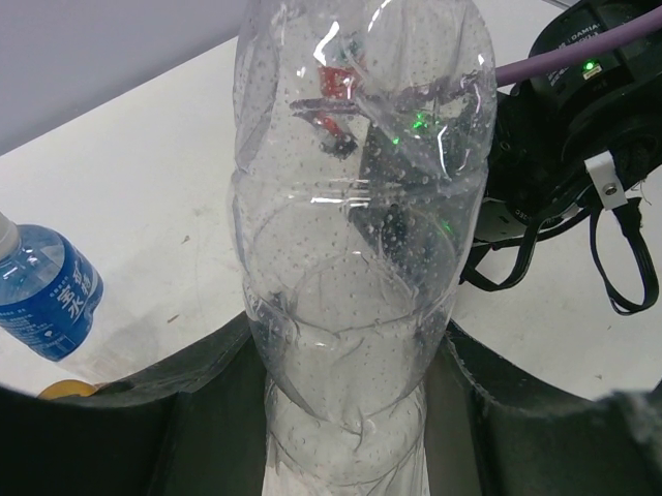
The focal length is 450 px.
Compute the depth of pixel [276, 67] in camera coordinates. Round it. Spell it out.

nine centimetres

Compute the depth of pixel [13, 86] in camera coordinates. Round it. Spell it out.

fifty-six centimetres

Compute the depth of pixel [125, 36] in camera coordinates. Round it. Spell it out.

sixty-one centimetres

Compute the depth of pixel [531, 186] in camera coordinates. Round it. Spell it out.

twenty-two centimetres

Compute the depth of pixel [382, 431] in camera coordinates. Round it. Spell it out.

twelve centimetres

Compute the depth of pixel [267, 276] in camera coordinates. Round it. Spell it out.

ten centimetres

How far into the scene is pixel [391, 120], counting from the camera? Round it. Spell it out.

nine centimetres

